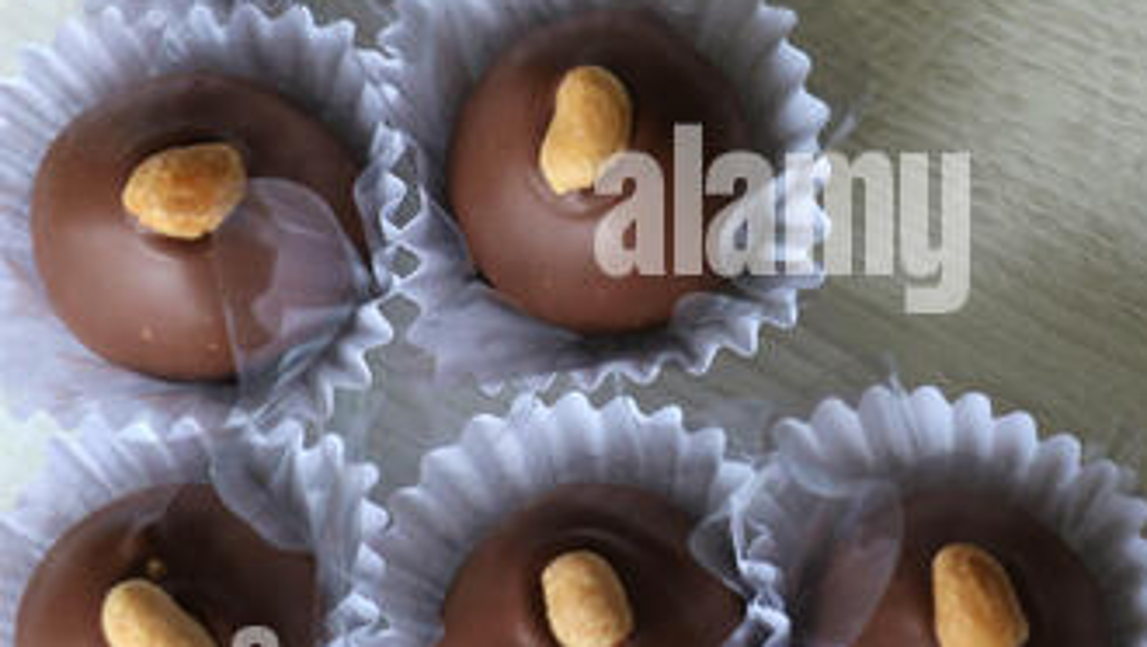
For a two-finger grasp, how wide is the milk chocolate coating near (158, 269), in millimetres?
~31 mm
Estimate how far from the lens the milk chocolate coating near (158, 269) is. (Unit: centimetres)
~24.3 cm
